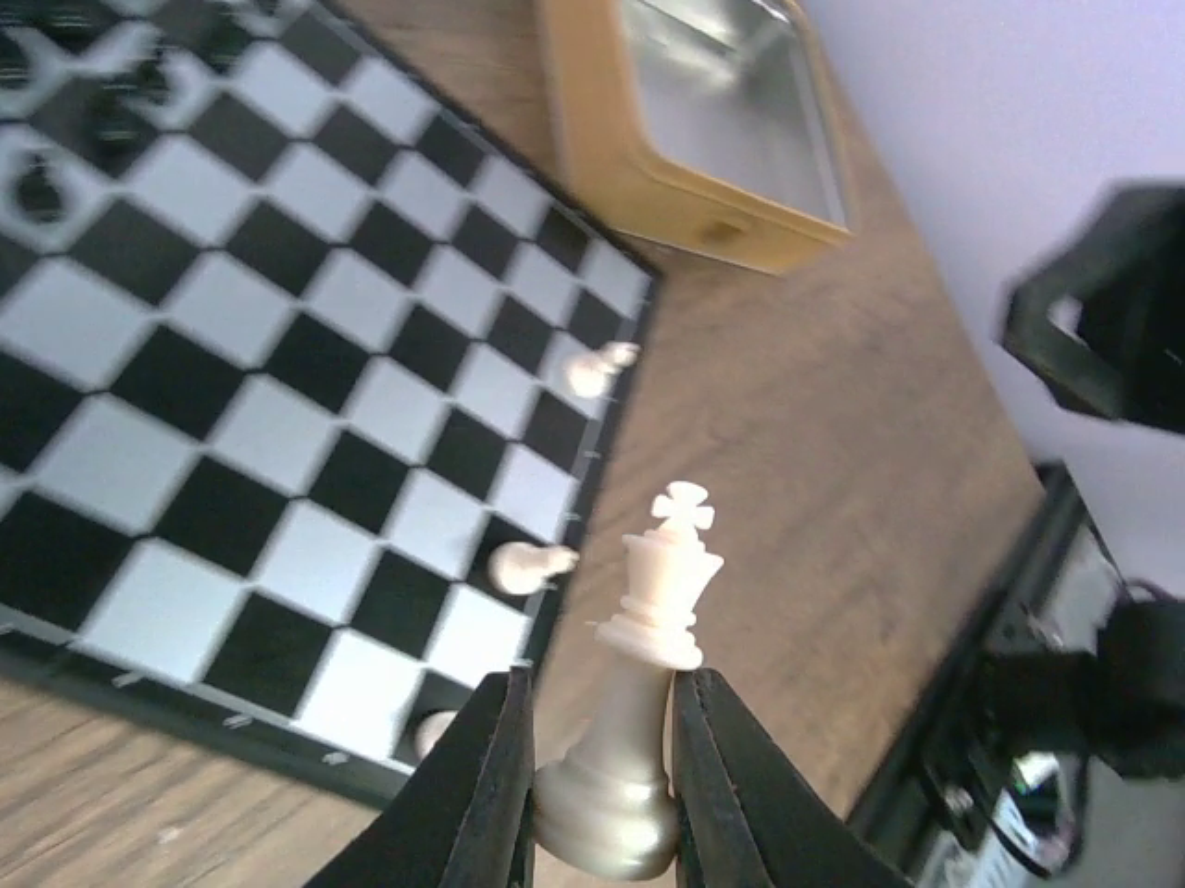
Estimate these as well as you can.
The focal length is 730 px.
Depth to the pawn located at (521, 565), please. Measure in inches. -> approx. 10.6 inches
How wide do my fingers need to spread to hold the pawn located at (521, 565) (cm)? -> approx. 1.8 centimeters
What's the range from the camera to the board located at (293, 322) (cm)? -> approx. 25.5 centimeters
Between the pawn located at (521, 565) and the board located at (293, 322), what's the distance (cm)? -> approx. 11.9 centimeters
